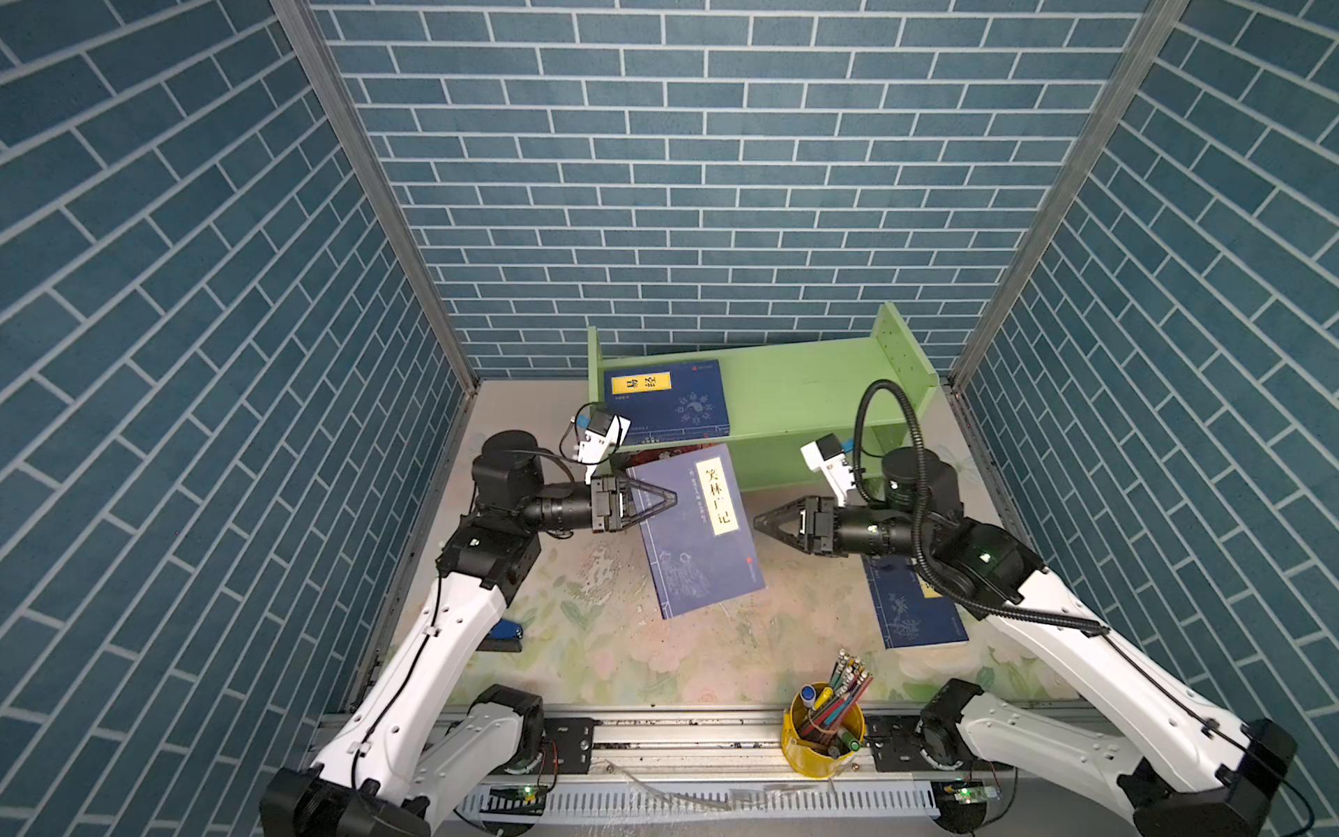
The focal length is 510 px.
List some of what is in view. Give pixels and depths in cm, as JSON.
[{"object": "yellow pen cup", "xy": [823, 726], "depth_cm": 69.0}]
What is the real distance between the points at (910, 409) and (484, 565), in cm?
44.8
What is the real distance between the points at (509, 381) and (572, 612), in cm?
65.2
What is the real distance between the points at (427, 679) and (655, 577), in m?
0.259
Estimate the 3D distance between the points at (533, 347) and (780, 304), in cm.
58.3
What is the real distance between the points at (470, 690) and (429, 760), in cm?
16.7
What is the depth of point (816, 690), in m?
0.686
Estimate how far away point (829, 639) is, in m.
0.857
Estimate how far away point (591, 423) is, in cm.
62.6
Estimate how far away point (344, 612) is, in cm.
83.6
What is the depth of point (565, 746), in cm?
74.5
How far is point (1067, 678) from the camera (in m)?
0.463
